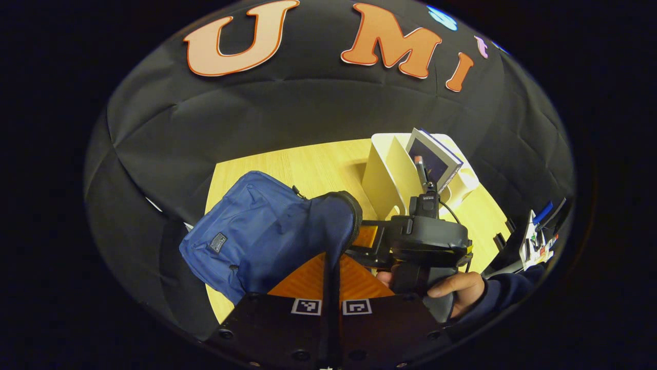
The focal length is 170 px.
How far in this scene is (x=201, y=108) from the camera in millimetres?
317

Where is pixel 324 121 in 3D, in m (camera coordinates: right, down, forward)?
(-0.014, -0.267, 0.535)

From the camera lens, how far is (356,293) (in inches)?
3.04

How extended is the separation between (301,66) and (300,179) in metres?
0.394

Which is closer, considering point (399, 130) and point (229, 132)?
point (229, 132)

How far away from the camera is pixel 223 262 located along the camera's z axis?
24.2 cm

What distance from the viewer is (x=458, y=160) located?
27.3 cm

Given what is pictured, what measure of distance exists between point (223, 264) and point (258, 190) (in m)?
0.201

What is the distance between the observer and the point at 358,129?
2.005 feet

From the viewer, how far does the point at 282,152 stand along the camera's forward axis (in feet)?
1.950

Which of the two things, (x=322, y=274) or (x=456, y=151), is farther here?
(x=456, y=151)

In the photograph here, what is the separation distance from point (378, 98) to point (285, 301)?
636mm

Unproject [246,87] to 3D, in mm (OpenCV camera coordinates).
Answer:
(-225, -316, 331)

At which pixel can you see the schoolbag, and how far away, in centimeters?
[257, 231], 30.2 centimeters

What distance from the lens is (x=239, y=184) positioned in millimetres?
342

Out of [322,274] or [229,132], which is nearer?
[322,274]

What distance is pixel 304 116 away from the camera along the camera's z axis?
1.607 ft

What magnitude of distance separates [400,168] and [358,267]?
39.4 centimetres
